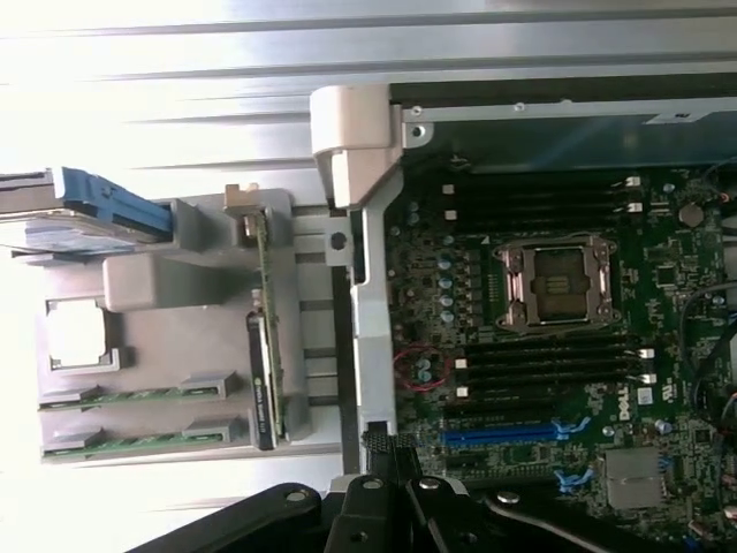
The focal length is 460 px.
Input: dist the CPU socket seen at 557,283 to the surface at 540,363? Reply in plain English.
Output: It comes to 65 mm.
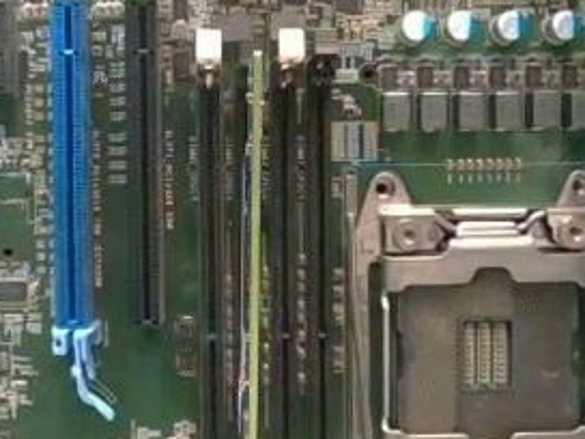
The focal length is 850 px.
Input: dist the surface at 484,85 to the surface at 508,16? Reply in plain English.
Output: It comes to 20 mm.
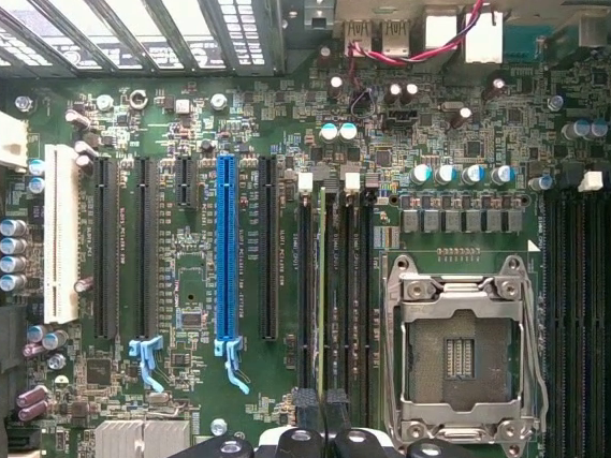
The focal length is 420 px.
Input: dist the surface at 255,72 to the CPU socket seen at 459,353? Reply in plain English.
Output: It comes to 176 mm.
